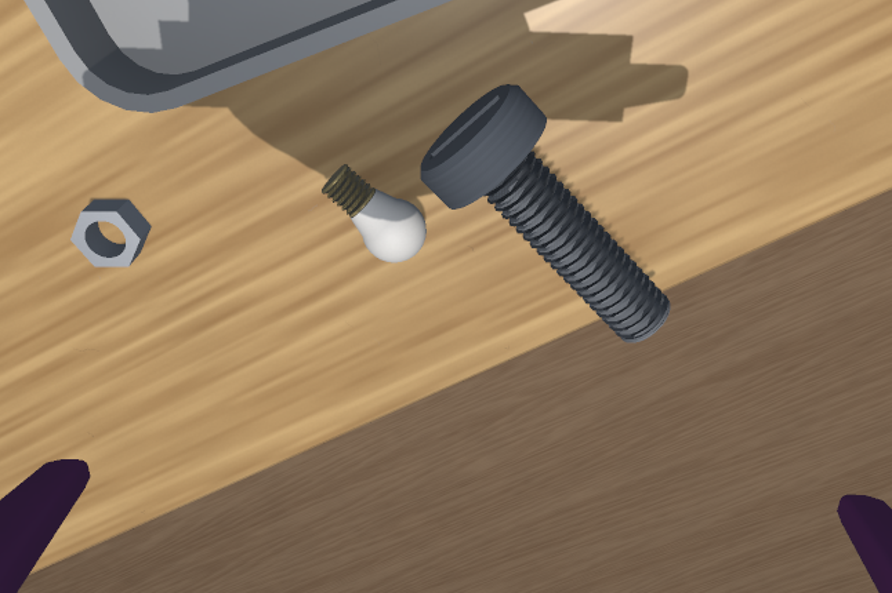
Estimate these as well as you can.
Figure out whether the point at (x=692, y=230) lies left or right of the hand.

Right.

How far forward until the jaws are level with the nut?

0.155 m.

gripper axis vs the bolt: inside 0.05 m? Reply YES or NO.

YES.

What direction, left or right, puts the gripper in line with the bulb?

Left.

